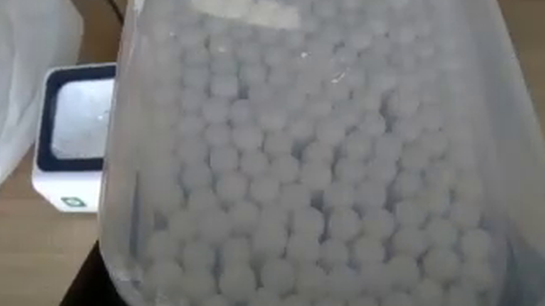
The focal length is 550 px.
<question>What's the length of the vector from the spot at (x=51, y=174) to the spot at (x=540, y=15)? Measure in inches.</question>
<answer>Approximately 17 in</answer>
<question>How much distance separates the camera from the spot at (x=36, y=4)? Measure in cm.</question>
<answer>Approximately 51 cm</answer>
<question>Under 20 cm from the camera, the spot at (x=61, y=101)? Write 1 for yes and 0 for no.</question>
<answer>0</answer>
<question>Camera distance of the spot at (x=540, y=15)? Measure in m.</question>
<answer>Approximately 0.50 m</answer>
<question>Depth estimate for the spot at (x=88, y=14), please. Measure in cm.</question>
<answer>Approximately 59 cm</answer>
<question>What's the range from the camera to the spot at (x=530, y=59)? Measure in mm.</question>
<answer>Approximately 477 mm</answer>
